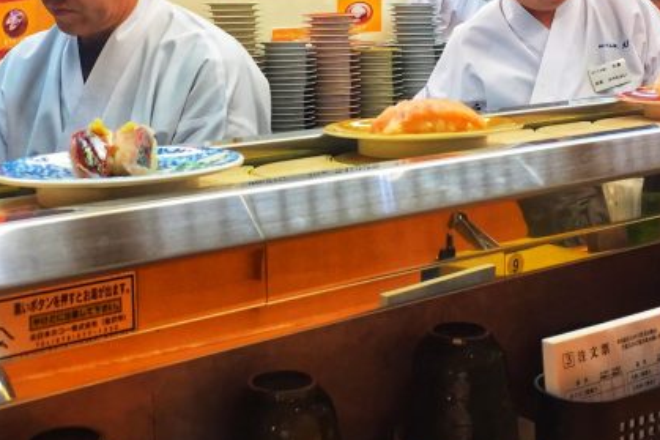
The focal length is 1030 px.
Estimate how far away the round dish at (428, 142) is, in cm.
128.4
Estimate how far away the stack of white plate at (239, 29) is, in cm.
478.5
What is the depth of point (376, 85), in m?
4.66
